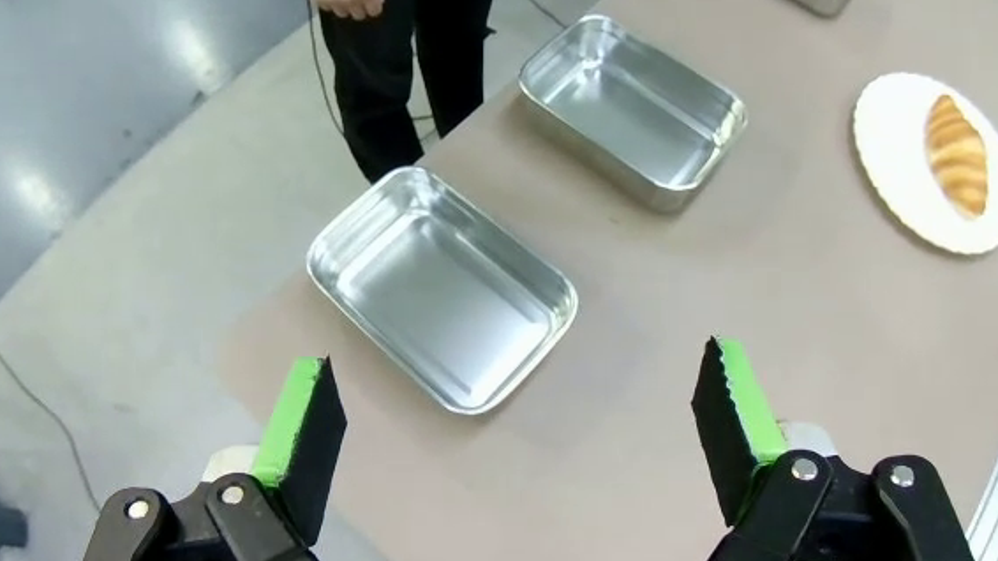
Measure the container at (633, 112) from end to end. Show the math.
True size ~ 18.8 cm
Opposite edges: (546, 47), (714, 167)
Size in pixels = sqrt((714 - 546)**2 + (167 - 47)**2) = 206 px
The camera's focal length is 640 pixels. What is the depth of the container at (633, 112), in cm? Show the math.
Depth = focal length * true size / size in pixels = 640 * 18.8 / 206 = 58.4 cm
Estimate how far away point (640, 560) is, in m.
0.397
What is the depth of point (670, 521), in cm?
41.0
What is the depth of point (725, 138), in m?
0.540
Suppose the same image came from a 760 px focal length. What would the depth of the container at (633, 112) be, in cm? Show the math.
Depth = focal length * true size / size in pixels = 760 * 18.8 / 206 = 69.4 cm
